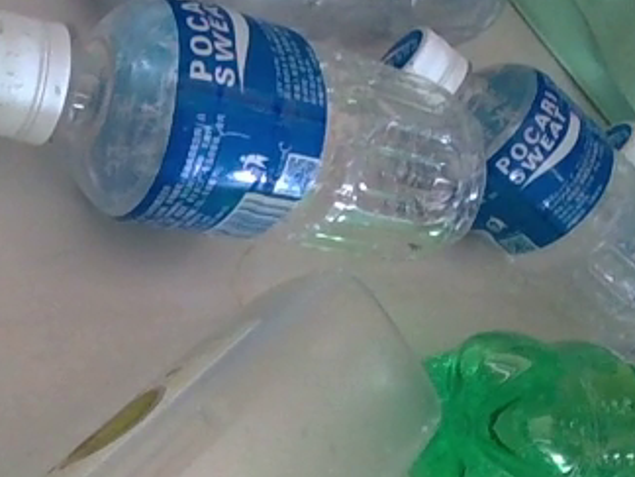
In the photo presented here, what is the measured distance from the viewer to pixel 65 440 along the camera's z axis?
0.648 feet

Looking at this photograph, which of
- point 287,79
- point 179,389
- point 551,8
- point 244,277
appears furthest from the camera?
point 551,8

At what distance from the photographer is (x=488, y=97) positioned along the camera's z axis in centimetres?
29.2

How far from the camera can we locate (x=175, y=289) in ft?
0.767

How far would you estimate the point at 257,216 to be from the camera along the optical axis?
209mm

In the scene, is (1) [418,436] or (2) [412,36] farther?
(2) [412,36]

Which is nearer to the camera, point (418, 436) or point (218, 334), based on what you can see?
point (418, 436)

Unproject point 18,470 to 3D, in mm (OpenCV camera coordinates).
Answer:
(-75, 58, 187)

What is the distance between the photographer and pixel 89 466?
154 mm

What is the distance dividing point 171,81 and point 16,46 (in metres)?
0.036

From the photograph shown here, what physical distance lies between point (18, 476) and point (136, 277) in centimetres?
6.5

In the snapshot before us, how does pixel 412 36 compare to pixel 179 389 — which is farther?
pixel 412 36

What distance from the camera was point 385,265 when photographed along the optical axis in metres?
0.296

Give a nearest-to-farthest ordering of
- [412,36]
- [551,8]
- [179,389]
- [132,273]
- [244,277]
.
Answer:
[179,389], [132,273], [244,277], [412,36], [551,8]

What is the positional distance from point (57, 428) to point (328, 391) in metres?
0.072

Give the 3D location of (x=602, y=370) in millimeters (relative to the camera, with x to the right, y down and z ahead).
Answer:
(95, 44, 267)

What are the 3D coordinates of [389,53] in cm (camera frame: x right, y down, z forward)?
(2.6, -6.9, 29.3)

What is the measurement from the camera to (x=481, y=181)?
254 millimetres

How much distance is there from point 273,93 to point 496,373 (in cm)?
11.7

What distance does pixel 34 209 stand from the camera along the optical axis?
0.211 meters

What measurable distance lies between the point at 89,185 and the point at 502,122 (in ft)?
0.503

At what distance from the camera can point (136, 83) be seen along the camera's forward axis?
0.602 ft

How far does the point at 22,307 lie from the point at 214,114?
0.074 meters
